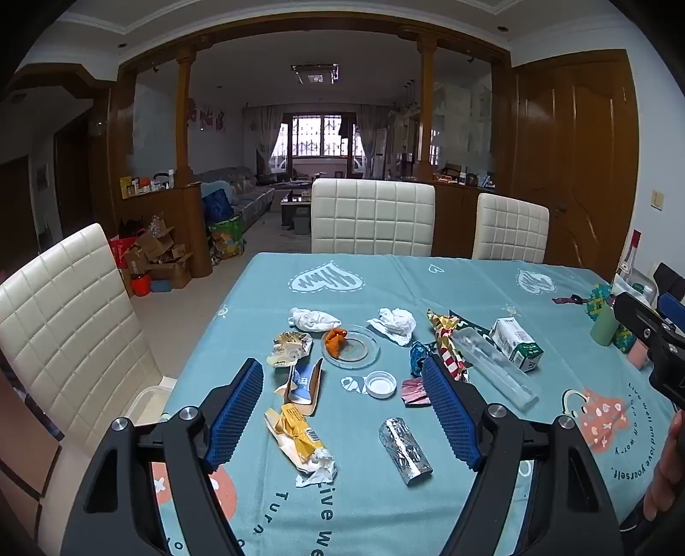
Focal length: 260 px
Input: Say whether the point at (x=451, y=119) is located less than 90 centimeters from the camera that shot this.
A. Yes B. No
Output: B
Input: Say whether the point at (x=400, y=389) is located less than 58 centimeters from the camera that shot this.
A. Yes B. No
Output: A
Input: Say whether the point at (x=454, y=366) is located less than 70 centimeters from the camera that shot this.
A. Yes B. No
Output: A
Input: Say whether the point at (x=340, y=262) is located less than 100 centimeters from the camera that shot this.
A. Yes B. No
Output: A
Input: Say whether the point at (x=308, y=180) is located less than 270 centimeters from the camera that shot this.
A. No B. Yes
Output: A
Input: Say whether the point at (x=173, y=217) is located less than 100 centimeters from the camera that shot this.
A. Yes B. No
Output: B
